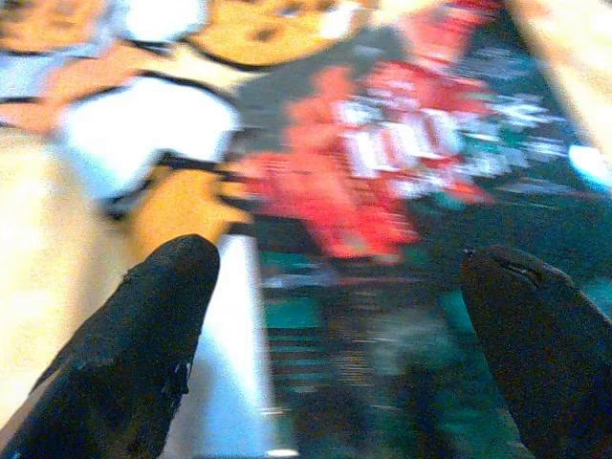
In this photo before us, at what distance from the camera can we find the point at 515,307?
0.253 feet

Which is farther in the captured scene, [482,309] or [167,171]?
[167,171]

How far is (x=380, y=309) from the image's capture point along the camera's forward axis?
156 millimetres

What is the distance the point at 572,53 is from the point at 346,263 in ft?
0.47

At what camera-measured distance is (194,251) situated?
90mm

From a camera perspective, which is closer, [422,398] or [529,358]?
[529,358]

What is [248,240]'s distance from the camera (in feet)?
0.60

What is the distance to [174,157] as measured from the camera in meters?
0.21

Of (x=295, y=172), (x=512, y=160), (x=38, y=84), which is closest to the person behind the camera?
(x=512, y=160)

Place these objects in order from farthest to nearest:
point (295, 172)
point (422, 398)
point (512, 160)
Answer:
point (295, 172), point (512, 160), point (422, 398)

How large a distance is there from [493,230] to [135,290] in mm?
137

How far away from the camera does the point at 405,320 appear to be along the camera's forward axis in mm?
151

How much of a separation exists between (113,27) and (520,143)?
0.886ft

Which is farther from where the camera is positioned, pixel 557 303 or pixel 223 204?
pixel 223 204

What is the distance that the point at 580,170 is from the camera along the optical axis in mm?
158

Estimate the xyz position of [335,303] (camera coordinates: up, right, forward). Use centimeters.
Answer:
(-3.0, 1.0, 16.2)

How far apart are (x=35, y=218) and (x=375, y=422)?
0.16m

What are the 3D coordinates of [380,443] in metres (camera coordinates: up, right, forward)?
(-0.074, 0.024, 0.136)

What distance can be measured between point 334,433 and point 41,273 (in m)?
0.12

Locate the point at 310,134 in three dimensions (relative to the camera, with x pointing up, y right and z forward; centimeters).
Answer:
(4.8, 0.0, 19.7)

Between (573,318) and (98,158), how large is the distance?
236mm

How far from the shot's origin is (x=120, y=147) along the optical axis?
0.729 ft

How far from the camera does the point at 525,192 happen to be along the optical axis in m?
0.16
